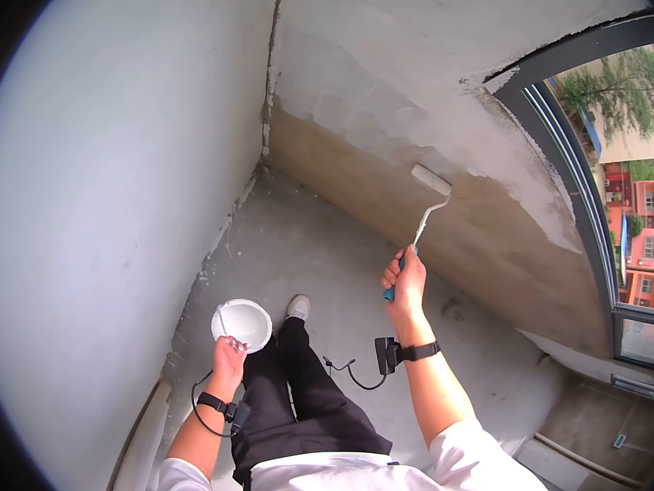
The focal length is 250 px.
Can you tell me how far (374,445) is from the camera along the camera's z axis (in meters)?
0.431

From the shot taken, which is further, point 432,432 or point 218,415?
point 218,415

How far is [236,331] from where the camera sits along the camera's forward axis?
0.694 metres

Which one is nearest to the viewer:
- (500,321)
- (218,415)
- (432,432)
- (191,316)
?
(432,432)

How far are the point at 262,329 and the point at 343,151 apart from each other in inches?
22.79

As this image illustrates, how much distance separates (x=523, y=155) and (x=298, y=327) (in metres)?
1.082

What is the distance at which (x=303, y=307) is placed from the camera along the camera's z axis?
1.146 metres

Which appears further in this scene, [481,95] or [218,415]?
[218,415]

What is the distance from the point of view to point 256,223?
3.660 ft

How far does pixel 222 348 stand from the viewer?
0.475 m

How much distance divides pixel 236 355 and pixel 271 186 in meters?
0.784

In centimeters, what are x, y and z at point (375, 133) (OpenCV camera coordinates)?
(9.8, -23.4, 48.5)

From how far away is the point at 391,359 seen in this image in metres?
0.393

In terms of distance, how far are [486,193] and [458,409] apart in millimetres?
417

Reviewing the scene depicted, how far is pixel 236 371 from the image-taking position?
0.480 meters

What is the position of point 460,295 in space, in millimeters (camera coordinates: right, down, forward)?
(898, 341, 1504)

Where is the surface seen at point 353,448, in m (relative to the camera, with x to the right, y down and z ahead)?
(0.046, 0.458, 0.429)

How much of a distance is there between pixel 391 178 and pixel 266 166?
26.62 inches

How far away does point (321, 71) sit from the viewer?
1.220ft

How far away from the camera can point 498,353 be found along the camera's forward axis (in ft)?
4.703

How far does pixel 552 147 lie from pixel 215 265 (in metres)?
1.206

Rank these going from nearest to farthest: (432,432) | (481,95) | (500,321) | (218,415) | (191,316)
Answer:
(481,95)
(432,432)
(218,415)
(191,316)
(500,321)

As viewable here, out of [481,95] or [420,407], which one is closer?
[481,95]
